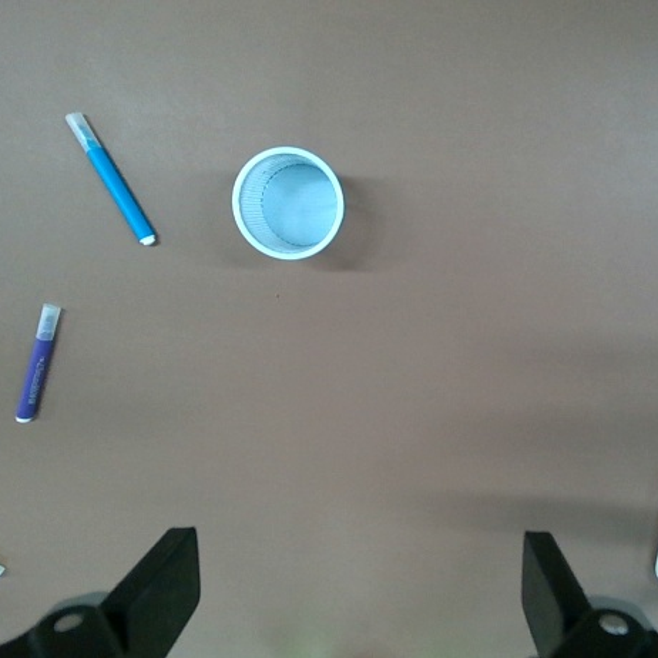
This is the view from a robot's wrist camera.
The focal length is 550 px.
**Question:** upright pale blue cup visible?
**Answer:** Yes.

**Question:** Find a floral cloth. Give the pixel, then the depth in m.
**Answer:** The camera can't see the floral cloth from here.

